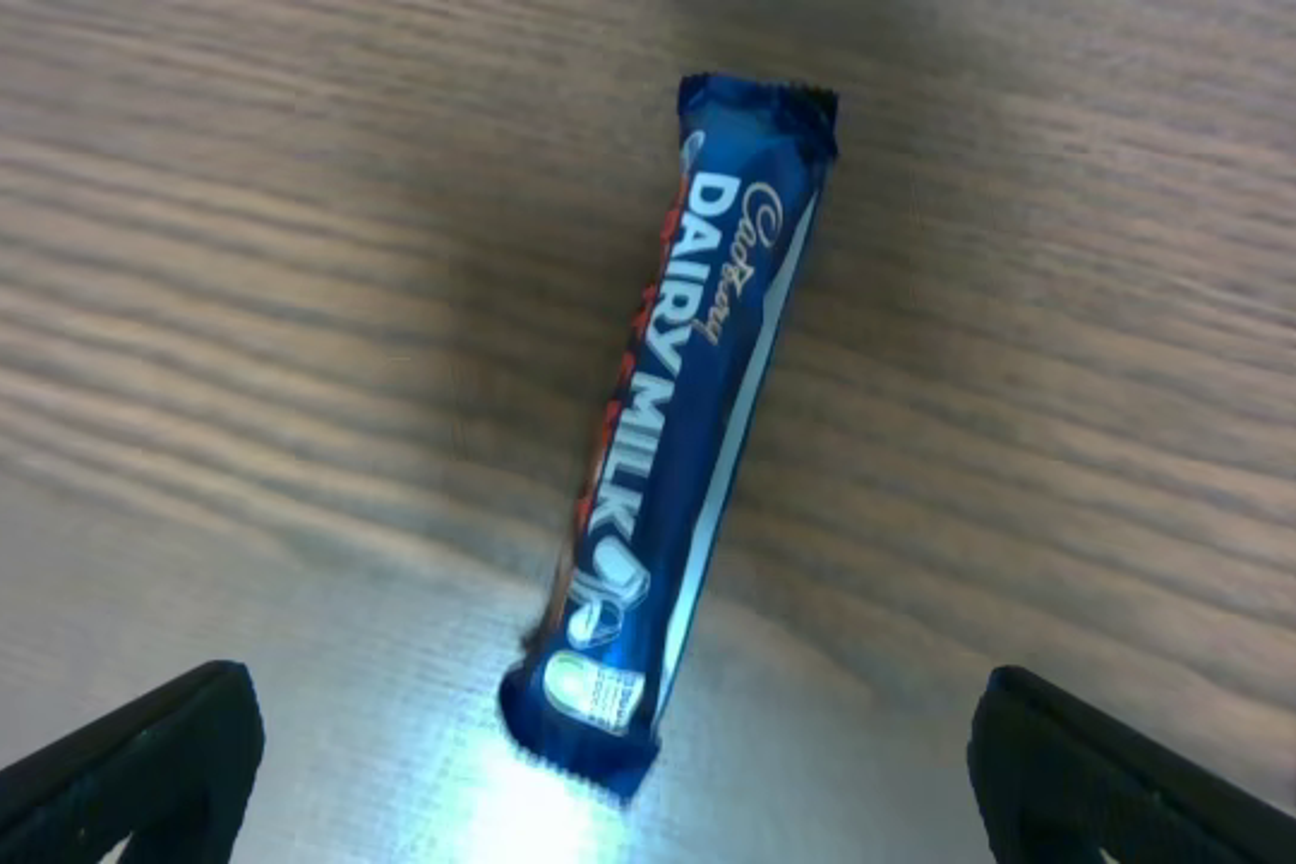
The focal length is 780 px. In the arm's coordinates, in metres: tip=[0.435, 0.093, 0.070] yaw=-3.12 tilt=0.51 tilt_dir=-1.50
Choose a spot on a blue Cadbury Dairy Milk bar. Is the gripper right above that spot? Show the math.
Blue Cadbury Dairy Milk bar: pixel (589, 685)
Spot straight below the gripper: (611, 622)
Gap right in the picture: about -0.004 m
Gap up in the picture: about -0.013 m
Picture right, in the arm's axes = (cos(yaw), sin(yaw)) = (cos(-3.12), sin(-3.12)) = (-1.000, -0.022)
Picture up, in the arm's axes = (-sin(yaw), cos(yaw)) = (0.022, -1.000)
Move = gap right * picture right + gap up * picture up = -0.004 * (-1.000, -0.022) + (-0.013) * (0.022, -1.000) = (0.004, 0.013) m
Goal = tip + move = (0.435, 0.093) + (0.004, 0.013) = (0.439, 0.106) m
Length of the move = sqrt(0.004^2 + 0.013^2) = 0.014 m
Lined up (within 0.02 m)? 0.014 < 0.02, so yes
